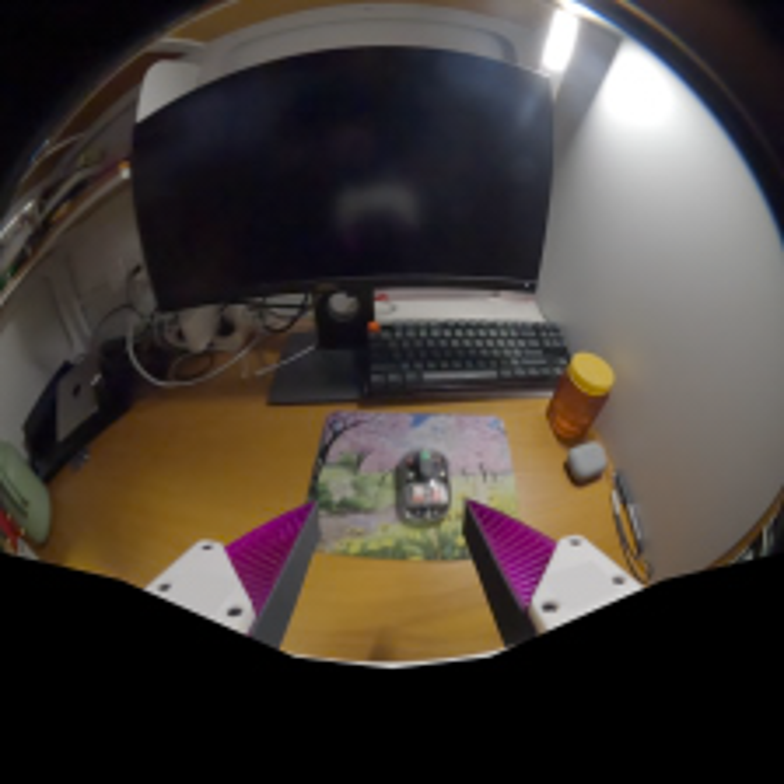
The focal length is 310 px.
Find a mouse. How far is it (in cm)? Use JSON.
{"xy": [421, 488], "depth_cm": 33.9}
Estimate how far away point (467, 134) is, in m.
0.23
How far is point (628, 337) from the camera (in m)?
0.33
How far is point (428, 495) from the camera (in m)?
0.33
